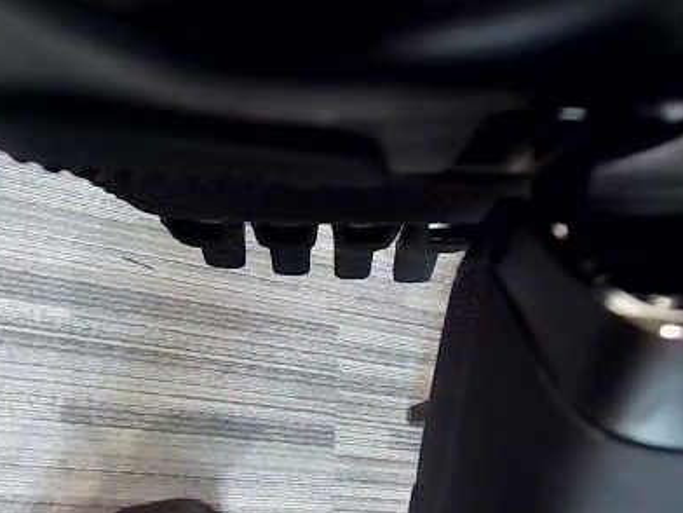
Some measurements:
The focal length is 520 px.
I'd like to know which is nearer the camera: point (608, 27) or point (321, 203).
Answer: Point (608, 27), by the look of it.
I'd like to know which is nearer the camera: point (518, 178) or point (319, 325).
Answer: Point (518, 178), by the look of it.
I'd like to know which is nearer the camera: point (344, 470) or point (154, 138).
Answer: Point (154, 138), by the look of it.
